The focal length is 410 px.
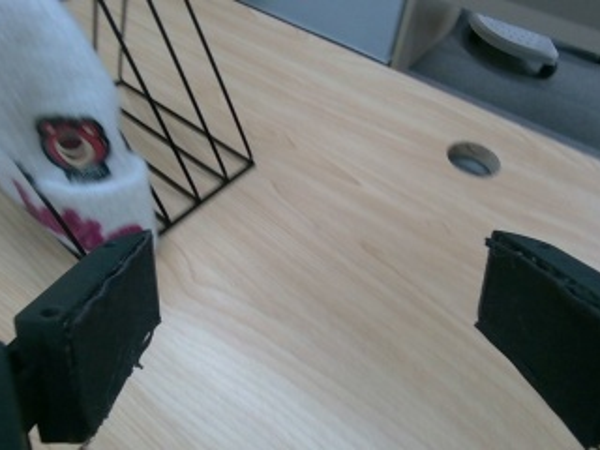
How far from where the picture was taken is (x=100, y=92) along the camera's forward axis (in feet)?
0.708

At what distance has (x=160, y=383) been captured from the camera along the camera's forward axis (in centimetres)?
23.6

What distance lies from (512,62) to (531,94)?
0.734ft

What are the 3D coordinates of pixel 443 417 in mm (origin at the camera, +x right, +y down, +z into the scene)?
(83, 112, 239)

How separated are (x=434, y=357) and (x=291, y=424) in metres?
0.100

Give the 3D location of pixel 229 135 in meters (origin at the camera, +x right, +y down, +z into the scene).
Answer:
(-0.066, -0.083, 0.379)

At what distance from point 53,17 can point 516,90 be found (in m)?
1.679

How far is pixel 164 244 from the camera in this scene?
0.975 ft

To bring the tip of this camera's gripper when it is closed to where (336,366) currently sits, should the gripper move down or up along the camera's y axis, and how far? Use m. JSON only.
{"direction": "down", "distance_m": 0.079}

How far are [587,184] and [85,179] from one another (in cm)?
41.1

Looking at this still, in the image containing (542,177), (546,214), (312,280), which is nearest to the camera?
(312,280)

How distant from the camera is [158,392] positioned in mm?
232

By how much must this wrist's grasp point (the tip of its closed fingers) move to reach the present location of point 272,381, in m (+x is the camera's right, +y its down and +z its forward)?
(-0.021, 0.085, 0.130)

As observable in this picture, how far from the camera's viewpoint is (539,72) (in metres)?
1.614

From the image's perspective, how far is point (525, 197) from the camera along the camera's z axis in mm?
358

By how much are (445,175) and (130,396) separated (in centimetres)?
30.2

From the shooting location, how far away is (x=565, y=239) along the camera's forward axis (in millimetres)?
332

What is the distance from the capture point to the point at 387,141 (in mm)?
392

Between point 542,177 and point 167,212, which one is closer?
point 167,212

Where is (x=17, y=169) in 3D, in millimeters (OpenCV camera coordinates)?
(-161, -32, 224)

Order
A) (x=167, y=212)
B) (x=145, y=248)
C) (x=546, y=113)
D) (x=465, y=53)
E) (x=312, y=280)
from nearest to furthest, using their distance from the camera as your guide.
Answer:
(x=145, y=248) < (x=312, y=280) < (x=167, y=212) < (x=546, y=113) < (x=465, y=53)

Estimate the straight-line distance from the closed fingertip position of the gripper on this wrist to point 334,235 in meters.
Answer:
0.204

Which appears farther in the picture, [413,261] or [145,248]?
[413,261]

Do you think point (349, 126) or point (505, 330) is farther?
point (349, 126)

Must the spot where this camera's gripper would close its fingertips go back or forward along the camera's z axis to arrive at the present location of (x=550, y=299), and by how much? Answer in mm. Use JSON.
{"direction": "back", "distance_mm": 37}

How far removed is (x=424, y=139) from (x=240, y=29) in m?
0.281

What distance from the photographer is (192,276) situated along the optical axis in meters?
0.282
